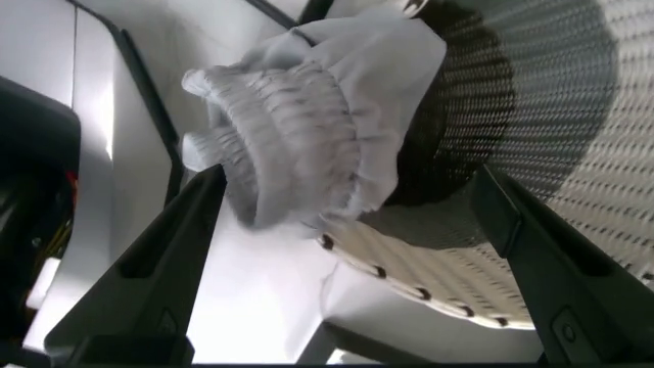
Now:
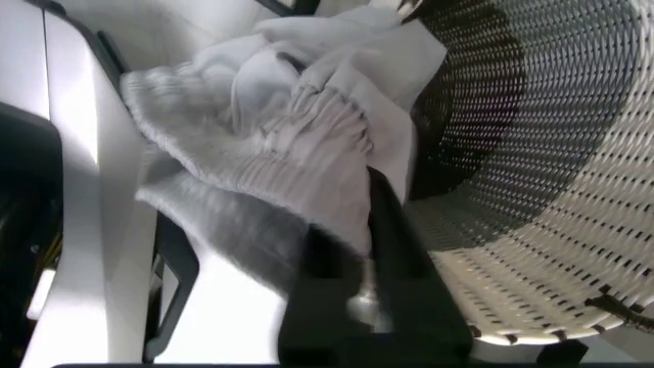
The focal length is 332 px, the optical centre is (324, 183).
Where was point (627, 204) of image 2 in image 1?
[609, 209]
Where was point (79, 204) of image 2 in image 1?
[92, 190]
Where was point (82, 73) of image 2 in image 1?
[105, 65]
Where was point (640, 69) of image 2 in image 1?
[618, 87]
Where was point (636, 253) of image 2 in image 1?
[617, 250]
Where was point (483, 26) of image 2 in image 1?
[477, 46]
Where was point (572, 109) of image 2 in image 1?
[558, 124]
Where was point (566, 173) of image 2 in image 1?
[553, 181]
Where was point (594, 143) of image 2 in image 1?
[579, 154]
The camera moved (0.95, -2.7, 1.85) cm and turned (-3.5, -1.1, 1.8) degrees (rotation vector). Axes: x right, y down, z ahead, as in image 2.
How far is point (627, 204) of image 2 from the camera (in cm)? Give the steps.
Match in image 1: (609, 209)
Lens distortion: too large to triangulate
Depth by eye ~ 34.6 cm
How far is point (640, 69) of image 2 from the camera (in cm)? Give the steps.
Match in image 1: (618, 87)
Lens distortion: small
Without the rotation = (618, 87) rotated by (3.5, 1.1, -1.8) degrees = (632, 53)
Shift in y = 53 - 69 = -16 px
Pixels from centre = 53 - 183 = -130 px
Depth = (focal length * move down - pixels from centre * move ahead) / shift = (332 * (-2.7) - (-130) * 1.85) / (-16) = (-896.4 - (-240.5)) / (-16) = -655.9 / (-16) = 41.0 cm
